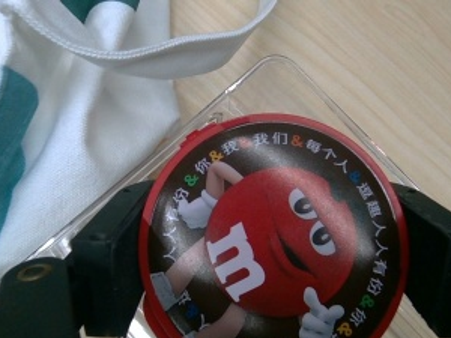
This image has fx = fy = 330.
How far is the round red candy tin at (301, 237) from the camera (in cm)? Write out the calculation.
Physical size ≈ 6.0 cm
Opposite edges: (142, 237), (406, 237)
Apparent size = 406 − 142 = 264 px
Depth = focal length × physical size / apparent size = 330 × 6.0 / 264 = 7.5 cm
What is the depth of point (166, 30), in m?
0.21
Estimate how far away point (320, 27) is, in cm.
23.7
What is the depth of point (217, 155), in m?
0.08
